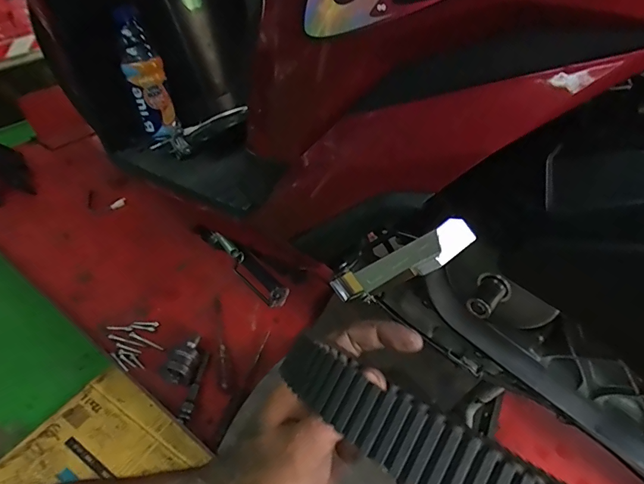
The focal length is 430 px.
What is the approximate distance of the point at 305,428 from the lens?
23.2 cm

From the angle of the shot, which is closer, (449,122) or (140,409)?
(449,122)

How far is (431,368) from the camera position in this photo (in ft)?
2.178

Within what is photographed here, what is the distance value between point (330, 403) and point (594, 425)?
14.38 inches

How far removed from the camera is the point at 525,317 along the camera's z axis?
1.368 ft

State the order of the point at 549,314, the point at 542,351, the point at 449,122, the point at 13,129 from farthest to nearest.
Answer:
the point at 13,129
the point at 542,351
the point at 549,314
the point at 449,122

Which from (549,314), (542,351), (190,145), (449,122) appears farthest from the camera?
(190,145)

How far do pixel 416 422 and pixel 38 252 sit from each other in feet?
4.108

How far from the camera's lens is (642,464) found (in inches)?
15.44

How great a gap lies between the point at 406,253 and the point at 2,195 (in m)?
1.171

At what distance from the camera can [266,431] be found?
24.3 cm

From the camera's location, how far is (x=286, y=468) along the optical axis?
0.228 m

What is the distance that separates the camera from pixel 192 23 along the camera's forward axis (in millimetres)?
709

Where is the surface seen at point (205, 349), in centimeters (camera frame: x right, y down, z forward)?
(-19.7, 18.1, 72.1)

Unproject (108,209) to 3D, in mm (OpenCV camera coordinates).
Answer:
(-532, -81, 1065)

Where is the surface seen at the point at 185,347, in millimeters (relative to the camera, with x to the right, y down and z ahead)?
(-222, 172, 697)

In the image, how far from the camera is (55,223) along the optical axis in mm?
1092

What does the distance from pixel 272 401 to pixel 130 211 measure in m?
0.954

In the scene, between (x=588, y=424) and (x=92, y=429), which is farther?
(x=92, y=429)

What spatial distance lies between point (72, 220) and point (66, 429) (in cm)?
52.9

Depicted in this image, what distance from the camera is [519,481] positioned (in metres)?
0.142

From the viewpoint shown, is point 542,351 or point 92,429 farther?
point 92,429

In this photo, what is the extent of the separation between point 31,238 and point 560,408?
122.7 cm
